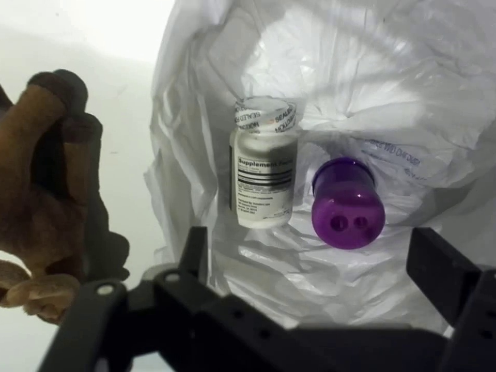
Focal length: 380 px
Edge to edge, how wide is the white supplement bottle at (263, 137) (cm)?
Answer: ~4.3 centimetres
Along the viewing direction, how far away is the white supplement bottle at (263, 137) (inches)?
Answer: ~9.2 inches
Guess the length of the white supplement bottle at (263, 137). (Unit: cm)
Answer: ~8.9 centimetres
